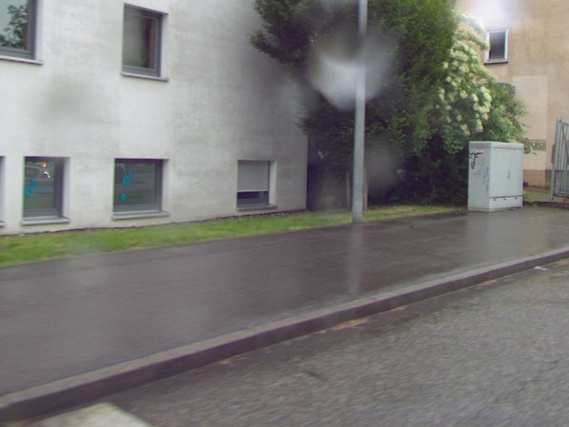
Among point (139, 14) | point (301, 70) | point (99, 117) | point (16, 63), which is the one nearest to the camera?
point (16, 63)

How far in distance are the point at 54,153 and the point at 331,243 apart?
17.2 ft

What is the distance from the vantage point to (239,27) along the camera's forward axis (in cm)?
1422

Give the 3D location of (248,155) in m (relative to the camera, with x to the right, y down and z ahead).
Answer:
(-0.85, -1.31, 14.80)

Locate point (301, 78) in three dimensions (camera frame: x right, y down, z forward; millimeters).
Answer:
(363, -2804, 13449)

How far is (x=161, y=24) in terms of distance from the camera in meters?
12.6

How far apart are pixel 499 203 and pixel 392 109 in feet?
10.7

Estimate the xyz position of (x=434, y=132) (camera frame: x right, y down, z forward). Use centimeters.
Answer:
(327, -174, 1414)

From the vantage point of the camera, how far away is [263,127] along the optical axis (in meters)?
15.1

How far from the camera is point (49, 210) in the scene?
11.0 m

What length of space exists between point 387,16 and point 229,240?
6.29 m

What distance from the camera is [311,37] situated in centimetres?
1277

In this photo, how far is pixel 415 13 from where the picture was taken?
485 inches

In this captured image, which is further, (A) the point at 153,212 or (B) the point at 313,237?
(A) the point at 153,212

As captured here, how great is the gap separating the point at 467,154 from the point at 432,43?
3.74m

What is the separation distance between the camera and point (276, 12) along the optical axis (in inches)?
516

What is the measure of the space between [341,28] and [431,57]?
219 cm

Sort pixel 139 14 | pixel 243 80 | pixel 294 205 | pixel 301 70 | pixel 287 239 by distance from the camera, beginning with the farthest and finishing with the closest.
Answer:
pixel 294 205 > pixel 243 80 > pixel 301 70 > pixel 139 14 > pixel 287 239

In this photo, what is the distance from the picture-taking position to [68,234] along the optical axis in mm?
9933

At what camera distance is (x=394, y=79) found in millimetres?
12863

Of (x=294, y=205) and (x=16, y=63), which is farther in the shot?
(x=294, y=205)

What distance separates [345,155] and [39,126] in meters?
6.45

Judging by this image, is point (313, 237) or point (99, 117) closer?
point (313, 237)
